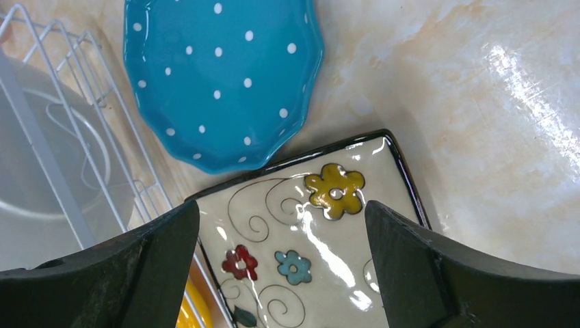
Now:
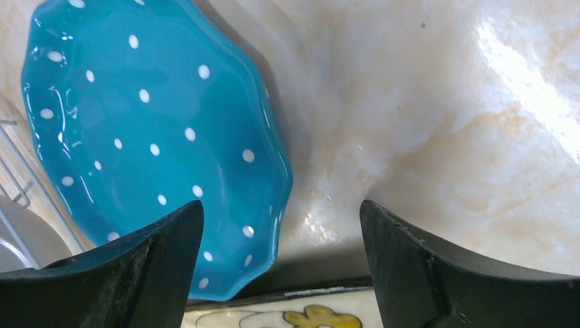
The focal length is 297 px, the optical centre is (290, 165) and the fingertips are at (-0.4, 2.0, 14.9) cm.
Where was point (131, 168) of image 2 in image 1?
[196, 70]
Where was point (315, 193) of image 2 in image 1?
[338, 80]
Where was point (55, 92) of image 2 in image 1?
[147, 9]
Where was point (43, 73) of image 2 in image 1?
out of view
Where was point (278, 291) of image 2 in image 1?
[302, 154]
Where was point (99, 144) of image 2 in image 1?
[173, 51]
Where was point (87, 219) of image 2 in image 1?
[152, 114]
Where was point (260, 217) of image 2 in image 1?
[294, 99]
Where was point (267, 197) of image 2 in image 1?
[301, 79]
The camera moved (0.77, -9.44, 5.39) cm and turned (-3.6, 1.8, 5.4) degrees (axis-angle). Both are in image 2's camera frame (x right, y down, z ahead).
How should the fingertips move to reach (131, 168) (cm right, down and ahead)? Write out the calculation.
Same point in image 1: (196, 70)
Lens distortion: small
With the camera's turn undone = (196, 70) rotated by (3.6, -1.8, -5.4) degrees = (174, 58)
Shift in y = 58 - 168 = -110 px
Pixels from centre = 58 - 165 = -107 px
Depth = (focal length × move down - pixels from centre × move ahead) / shift = (297 × (-9.44) - (-107) × 5.39) / (-110) = (-2803.68 - (-576.73)) / (-110) = -2226.95 / (-110) = 20.2 cm
Right of the camera = (x - centre x) × depth / focal length = (131 - 290) × 20.2 / 297 = -10.8 cm
Down from the camera = (y - centre y) × depth / focal length = (168 - 165) × 20.2 / 297 = 0.2 cm
Offset = (right, down, depth) - fingertips = (-10.8, 0.2, 20.2) - (-0.4, 2.0, 14.9) = (-10.4, -1.8, 5.3) cm
Between the fingers? no
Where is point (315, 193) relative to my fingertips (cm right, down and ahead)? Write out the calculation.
Same point in image 1: (338, 80)
Lens distortion: small
With the camera's turn undone = (338, 80) rotated by (3.6, -1.8, -5.4) degrees = (320, 56)
Shift in y = 56 - 193 = -137 px
Pixels from centre = 56 - 165 = -109 px
Depth = (focal length × move down - pixels from centre × move ahead) / shift = (297 × (-9.44) - (-109) × 5.39) / (-137) = (-2803.68 - (-587.51)) / (-137) = -2216.17 / (-137) = 16.2 cm
Right of the camera = (x - centre x) × depth / focal length = (315 - 290) × 16.2 / 297 = 1.4 cm
Down from the camera = (y - centre y) × depth / focal length = (193 - 165) × 16.2 / 297 = 1.5 cm
Offset = (right, down, depth) - fingertips = (1.4, 1.5, 16.2) - (-0.4, 2.0, 14.9) = (1.8, -0.5, 1.3) cm
Between the fingers? maybe
